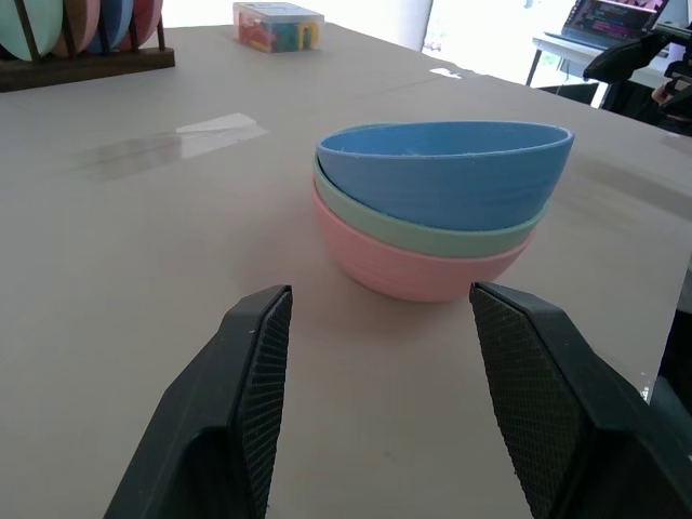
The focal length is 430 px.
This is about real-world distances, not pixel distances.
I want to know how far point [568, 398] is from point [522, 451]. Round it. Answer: Around 0.02 m.
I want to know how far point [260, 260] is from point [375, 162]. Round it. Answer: Around 0.12 m.
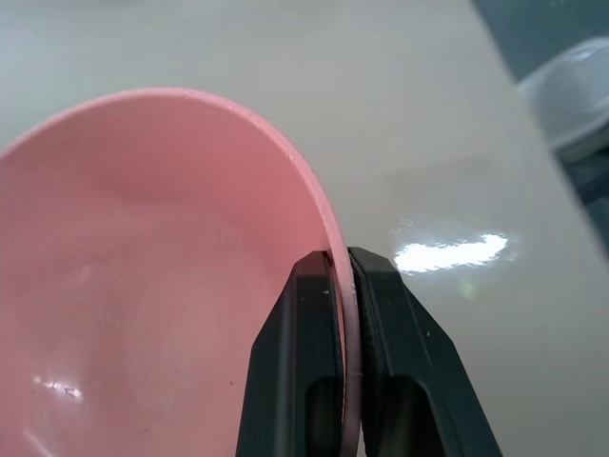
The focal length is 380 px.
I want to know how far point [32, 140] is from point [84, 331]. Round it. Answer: Around 0.07 m.
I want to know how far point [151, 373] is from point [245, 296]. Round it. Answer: Around 0.04 m.
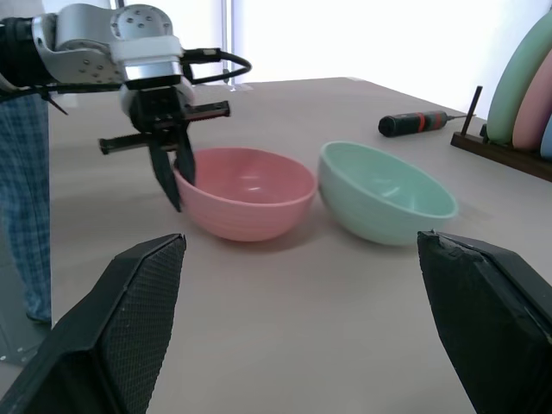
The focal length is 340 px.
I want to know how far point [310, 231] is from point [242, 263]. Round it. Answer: Around 0.08 m.
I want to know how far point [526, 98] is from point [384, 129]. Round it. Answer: Around 0.20 m.
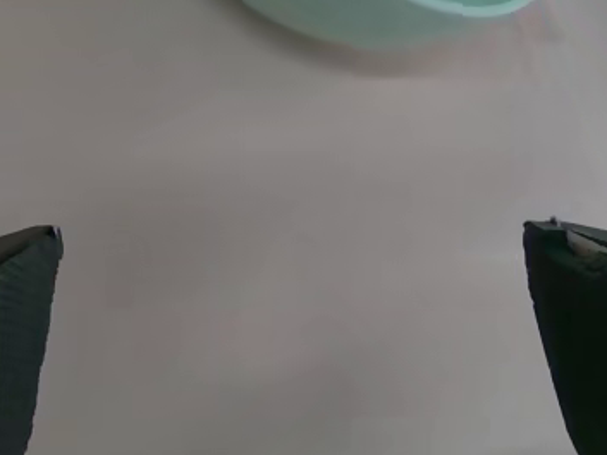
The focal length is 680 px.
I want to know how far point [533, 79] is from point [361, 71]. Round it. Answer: Around 0.10 m.
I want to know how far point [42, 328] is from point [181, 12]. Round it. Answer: Around 0.13 m.
